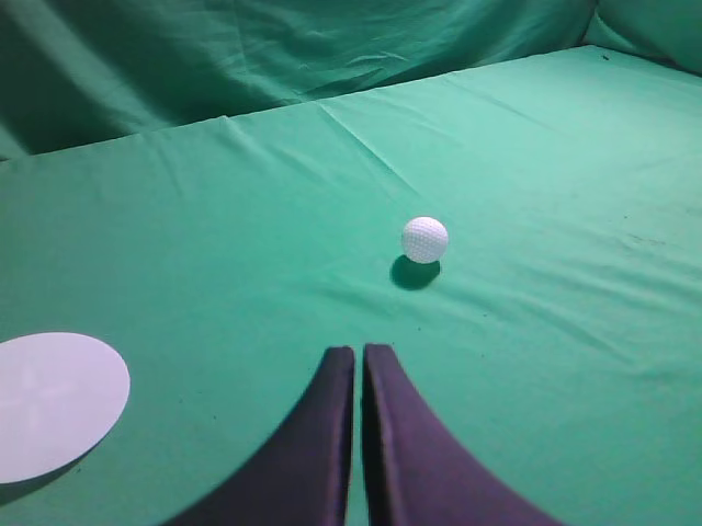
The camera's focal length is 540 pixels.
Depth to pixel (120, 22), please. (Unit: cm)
~65.4 cm
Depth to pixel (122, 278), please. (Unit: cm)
~46.5 cm
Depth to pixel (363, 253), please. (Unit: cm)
~48.5 cm
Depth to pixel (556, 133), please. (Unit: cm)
~67.8 cm
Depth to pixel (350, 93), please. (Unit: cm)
~80.4 cm
